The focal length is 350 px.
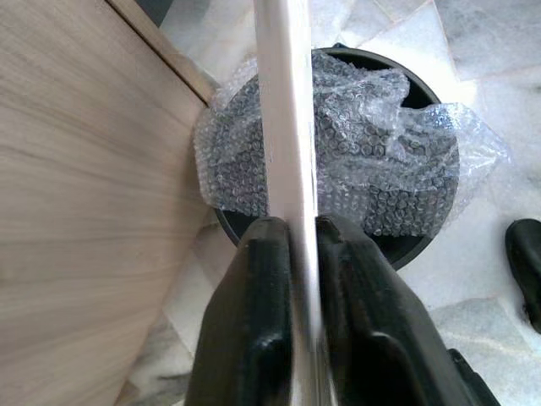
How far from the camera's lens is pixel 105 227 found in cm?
38.2

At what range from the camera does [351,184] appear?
33.4 centimetres

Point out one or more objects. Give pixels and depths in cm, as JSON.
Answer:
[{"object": "black round bin", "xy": [422, 85], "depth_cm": 39.5}]

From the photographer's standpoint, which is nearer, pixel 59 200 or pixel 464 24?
pixel 59 200

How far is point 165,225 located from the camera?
506 millimetres

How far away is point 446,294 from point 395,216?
354mm

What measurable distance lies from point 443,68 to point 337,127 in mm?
435

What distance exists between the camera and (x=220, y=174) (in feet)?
1.297

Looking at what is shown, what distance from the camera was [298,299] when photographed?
7.7 cm

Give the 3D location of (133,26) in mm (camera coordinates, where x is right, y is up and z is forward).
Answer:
(-121, 149, 298)

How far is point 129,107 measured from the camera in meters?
0.336

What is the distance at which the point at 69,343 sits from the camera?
1.388ft

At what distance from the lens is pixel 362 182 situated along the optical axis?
1.091 feet

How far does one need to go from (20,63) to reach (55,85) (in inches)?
1.15

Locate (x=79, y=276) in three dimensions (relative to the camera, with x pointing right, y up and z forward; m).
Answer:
(-0.215, -0.086, 0.381)

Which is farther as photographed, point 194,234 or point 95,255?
point 194,234

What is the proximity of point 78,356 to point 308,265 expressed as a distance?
500 mm

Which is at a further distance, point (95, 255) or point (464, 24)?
point (464, 24)
